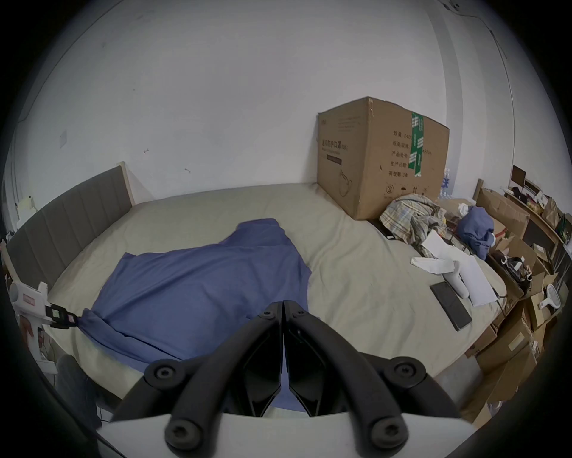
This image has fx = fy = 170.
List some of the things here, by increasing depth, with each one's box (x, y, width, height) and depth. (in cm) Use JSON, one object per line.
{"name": "plaid shirt", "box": [380, 194, 67, 53], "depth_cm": 50.2}
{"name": "large cardboard box", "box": [318, 97, 131, 123], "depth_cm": 52.7}

